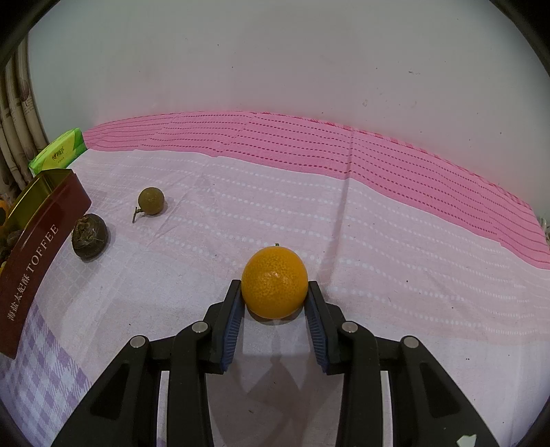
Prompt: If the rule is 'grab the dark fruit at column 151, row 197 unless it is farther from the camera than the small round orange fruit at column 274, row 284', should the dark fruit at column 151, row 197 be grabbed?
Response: no

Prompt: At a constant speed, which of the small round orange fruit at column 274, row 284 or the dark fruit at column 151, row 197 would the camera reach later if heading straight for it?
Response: the dark fruit

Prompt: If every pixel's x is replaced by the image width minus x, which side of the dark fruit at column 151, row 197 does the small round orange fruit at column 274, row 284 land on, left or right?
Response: left

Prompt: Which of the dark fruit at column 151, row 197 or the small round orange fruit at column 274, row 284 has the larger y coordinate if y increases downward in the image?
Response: the small round orange fruit

